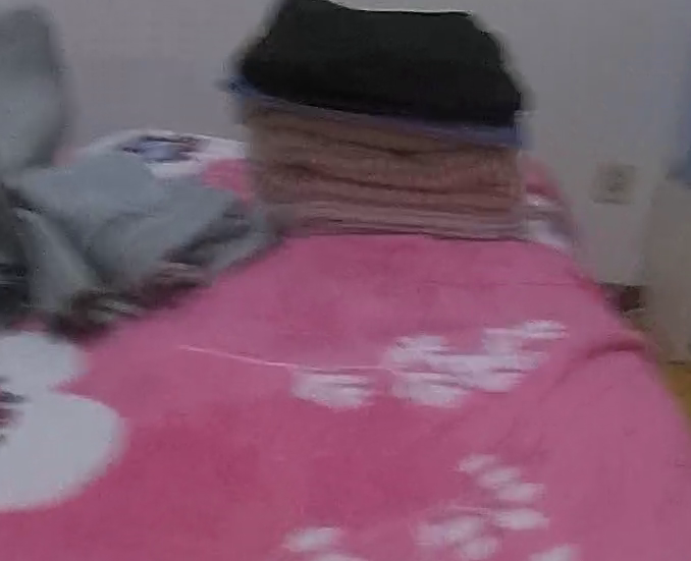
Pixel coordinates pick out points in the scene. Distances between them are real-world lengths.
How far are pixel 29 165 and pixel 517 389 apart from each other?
1.351ft

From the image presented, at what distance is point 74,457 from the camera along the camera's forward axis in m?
0.35

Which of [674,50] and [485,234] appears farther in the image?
[674,50]

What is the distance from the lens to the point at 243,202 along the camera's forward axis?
64.6 cm

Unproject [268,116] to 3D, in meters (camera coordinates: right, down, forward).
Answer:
(-0.063, -0.141, 0.637)

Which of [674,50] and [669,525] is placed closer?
[669,525]

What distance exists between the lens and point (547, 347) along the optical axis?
1.509ft

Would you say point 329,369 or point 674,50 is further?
point 674,50

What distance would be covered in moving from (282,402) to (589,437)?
6.39 inches

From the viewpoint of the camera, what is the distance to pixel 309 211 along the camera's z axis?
643 millimetres

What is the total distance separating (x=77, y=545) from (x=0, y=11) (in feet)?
1.69

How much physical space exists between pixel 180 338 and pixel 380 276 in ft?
0.52

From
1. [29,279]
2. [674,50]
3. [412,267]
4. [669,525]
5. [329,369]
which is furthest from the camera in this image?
[674,50]

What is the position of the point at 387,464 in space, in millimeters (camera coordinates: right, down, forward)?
(20, 85, 347)

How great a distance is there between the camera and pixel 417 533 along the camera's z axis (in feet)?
1.01

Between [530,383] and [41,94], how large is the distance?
0.49 meters

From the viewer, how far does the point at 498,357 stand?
0.44 m

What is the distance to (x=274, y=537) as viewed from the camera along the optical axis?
30.1 centimetres

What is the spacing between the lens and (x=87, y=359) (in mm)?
445

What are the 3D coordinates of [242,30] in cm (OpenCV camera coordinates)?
(-20.8, -54.4, 156.1)

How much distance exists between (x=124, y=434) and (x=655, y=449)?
27.9 cm

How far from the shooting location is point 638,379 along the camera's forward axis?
446mm

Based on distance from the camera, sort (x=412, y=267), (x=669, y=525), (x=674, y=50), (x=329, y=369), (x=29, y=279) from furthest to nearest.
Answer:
(x=674, y=50)
(x=412, y=267)
(x=29, y=279)
(x=329, y=369)
(x=669, y=525)
